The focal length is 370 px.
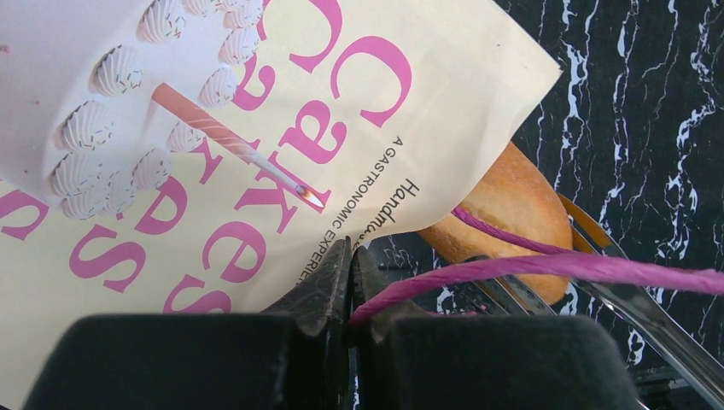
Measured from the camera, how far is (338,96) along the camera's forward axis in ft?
0.486

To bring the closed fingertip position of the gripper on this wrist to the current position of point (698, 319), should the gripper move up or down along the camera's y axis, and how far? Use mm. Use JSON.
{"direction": "down", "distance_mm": 109}

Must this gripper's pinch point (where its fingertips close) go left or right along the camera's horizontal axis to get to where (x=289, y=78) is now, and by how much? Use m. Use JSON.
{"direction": "left", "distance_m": 0.025}

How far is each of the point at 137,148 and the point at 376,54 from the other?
0.322 feet

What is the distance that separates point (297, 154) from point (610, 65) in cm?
34.1

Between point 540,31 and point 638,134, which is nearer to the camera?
point 540,31

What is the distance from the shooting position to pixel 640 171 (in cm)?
36.6

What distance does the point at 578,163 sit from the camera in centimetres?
34.1

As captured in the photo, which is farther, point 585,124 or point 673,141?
point 673,141

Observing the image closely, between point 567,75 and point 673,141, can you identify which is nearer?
point 567,75

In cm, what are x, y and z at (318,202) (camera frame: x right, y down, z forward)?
(-1.5, -0.2, 14.7)

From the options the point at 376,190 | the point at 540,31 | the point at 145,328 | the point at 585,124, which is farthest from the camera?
the point at 585,124

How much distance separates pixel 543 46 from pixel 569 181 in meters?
0.123

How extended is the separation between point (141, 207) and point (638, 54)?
17.02 inches

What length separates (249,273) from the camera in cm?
14.3

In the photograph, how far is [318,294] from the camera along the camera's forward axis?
94 mm

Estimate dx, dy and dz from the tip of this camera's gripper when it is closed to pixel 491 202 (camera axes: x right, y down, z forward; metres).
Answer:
(0.060, -0.022, 0.008)

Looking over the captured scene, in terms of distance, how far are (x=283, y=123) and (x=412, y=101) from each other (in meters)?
0.053

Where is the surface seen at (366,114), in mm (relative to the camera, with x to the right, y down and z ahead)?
(4, -38, 148)

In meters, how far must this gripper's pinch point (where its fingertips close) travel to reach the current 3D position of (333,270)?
0.038

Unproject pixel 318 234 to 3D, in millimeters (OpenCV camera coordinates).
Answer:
(-14, 10, 146)

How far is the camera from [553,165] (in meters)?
0.333

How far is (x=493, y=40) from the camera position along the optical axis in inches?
5.61

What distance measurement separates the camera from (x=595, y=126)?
342mm

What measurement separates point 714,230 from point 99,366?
0.572 m

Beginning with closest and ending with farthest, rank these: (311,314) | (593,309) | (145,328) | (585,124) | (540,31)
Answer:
(145,328) → (311,314) → (540,31) → (585,124) → (593,309)

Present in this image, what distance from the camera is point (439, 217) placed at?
14.4 cm
